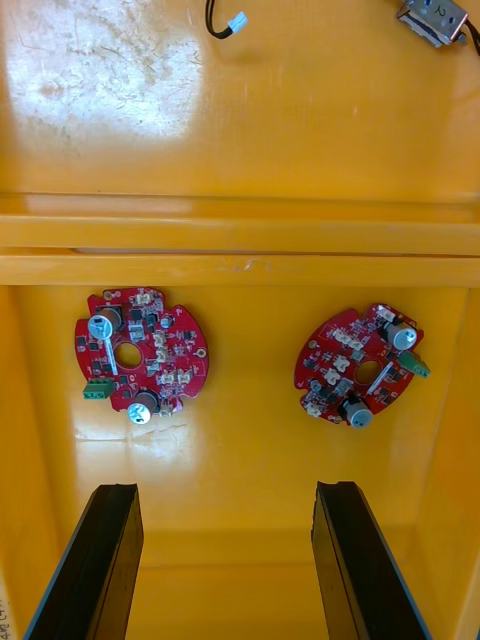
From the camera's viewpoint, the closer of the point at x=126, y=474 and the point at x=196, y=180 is the point at x=196, y=180.
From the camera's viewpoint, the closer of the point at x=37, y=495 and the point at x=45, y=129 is the point at x=45, y=129.
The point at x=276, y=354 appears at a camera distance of 271 mm.
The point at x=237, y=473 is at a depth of 306 mm.
